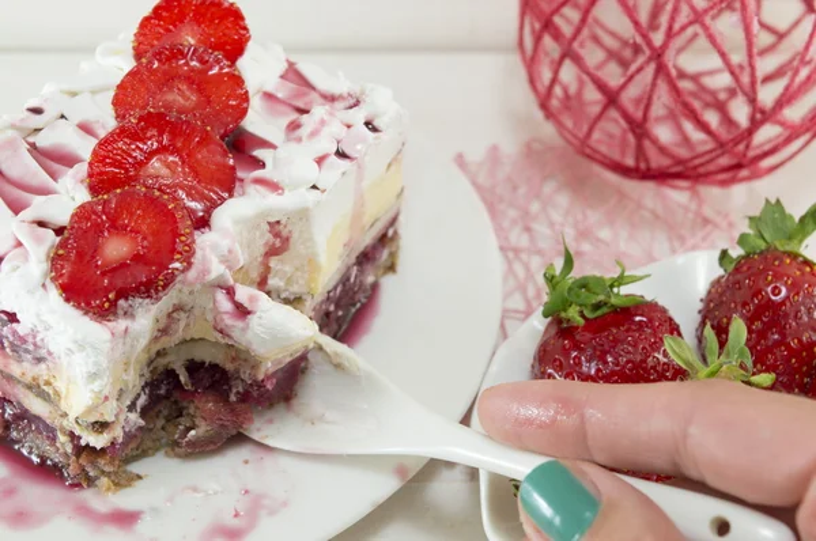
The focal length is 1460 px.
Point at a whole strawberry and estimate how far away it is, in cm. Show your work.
Position in the image: (603, 330)
Opposite edges: (544, 307), (686, 371)
Apparent size = sqrt((686 - 544)**2 + (371 - 307)**2) = 156 px
Real size ~ 3.1 cm
Distance from the camera = focal length * real size / apparent size = 1460 * 3.1 / 156 = 29.0 cm
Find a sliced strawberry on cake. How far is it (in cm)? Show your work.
Position in the image: (165, 163)
Opposite edges: (94, 148), (235, 177)
Apparent size = sqrt((235 - 94)**2 + (177 - 148)**2) = 144 px
Real size ~ 3.0 cm
Distance from the camera = focal length * real size / apparent size = 1460 * 3.0 / 144 = 30.4 cm
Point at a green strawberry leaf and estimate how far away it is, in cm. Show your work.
Position in the image: (585, 292)
Opposite edges: (548, 292), (648, 301)
Apparent size = sqrt((648 - 548)**2 + (301 - 292)**2) = 100 px
Real size ~ 2.1 cm
Distance from the camera = focal length * real size / apparent size = 1460 * 2.1 / 100 = 30.7 cm
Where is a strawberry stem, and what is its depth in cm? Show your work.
Position in the image: (718, 360)
Opposite edges: (664, 344), (775, 375)
Apparent size = sqrt((775 - 664)**2 + (375 - 344)**2) = 115 px
Real size ~ 2.2 cm
Distance from the camera = focal length * real size / apparent size = 1460 * 2.2 / 115 = 27.9 cm
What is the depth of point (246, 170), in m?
0.319
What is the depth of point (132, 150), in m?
0.303
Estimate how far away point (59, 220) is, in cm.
29.4
